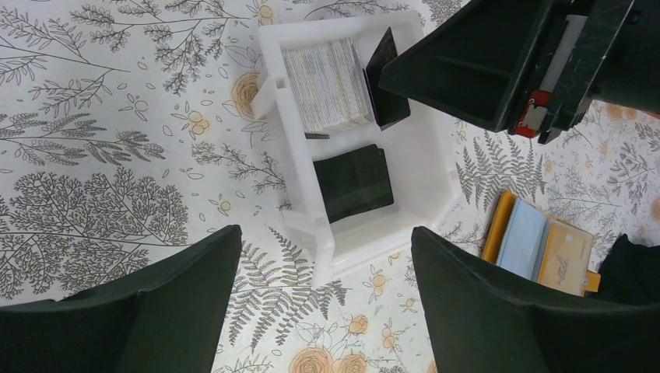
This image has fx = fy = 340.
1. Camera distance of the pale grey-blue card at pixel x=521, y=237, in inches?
Around 14.6in.
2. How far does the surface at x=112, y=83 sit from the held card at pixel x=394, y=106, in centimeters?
Estimated: 19.8cm.
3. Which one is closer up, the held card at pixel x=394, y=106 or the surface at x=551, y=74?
Looks like the surface at x=551, y=74.
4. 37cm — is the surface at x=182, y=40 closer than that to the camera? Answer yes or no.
Yes
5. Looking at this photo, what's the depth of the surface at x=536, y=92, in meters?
Approximately 0.138m.
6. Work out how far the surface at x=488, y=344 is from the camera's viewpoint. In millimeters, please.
It's about 78mm away.
